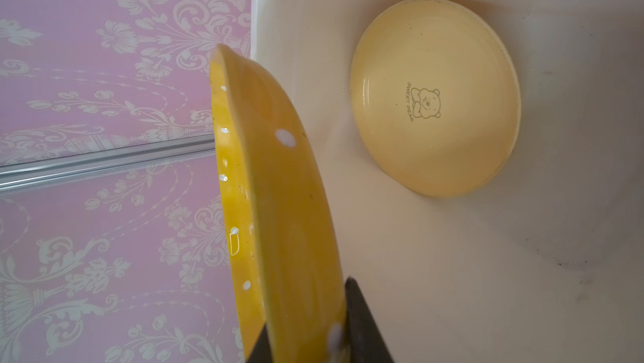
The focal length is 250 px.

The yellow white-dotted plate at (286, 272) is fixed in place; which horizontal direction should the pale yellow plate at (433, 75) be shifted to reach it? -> Left
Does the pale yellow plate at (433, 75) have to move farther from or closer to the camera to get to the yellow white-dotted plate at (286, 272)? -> Closer
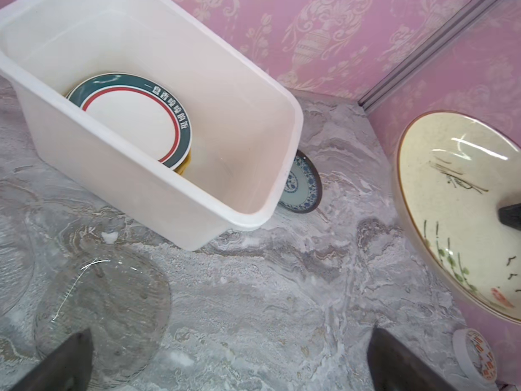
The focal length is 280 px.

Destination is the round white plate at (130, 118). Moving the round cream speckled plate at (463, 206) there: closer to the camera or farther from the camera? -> Farther
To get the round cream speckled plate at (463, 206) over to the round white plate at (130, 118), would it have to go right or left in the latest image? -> Left
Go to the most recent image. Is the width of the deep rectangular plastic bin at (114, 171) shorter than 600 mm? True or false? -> True
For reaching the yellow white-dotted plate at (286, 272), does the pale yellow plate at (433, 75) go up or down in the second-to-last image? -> Down
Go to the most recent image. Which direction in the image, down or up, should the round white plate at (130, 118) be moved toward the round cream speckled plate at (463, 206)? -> Down
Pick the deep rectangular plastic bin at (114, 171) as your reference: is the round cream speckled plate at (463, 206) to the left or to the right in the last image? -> Right
